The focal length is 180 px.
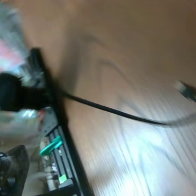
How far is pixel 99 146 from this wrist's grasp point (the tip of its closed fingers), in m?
0.295

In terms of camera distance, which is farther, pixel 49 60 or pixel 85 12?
pixel 49 60

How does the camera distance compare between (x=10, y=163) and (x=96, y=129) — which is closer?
(x=10, y=163)

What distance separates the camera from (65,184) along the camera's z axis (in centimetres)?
41.4

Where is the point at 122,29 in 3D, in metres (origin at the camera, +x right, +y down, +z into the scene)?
(0.054, -0.150, 0.384)

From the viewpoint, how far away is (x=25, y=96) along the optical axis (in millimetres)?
447

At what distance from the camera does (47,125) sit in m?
0.474

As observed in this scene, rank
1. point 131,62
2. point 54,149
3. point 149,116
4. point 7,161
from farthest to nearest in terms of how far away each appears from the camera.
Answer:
point 54,149 > point 131,62 > point 149,116 > point 7,161

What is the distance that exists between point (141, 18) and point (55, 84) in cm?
29.0

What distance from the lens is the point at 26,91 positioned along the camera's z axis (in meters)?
0.455

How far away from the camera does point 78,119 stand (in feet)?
1.428

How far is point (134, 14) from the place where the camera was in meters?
0.368

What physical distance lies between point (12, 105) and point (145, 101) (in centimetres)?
29.4

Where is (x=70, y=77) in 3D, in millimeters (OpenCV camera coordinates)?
(-73, -54, 477)

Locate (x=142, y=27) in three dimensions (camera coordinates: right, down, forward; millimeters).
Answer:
(90, -143, 351)

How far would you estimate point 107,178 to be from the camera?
1.172 ft

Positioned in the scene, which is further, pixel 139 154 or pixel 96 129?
pixel 96 129

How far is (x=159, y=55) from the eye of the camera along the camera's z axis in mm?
319

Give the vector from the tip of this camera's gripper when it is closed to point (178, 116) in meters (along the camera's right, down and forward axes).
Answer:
(0.126, -0.003, 0.188)

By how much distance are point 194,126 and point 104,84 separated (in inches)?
8.04

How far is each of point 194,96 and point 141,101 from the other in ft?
0.306

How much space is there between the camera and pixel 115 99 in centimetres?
37.1

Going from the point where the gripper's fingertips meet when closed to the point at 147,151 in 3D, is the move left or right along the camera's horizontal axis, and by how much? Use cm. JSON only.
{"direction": "right", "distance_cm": 8.2}

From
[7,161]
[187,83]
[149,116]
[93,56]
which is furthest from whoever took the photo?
[93,56]

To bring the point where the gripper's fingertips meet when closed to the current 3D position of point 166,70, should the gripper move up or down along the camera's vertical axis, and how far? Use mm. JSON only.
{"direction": "up", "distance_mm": 84}

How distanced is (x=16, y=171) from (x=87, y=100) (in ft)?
1.107

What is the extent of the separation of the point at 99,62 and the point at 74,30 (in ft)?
0.487
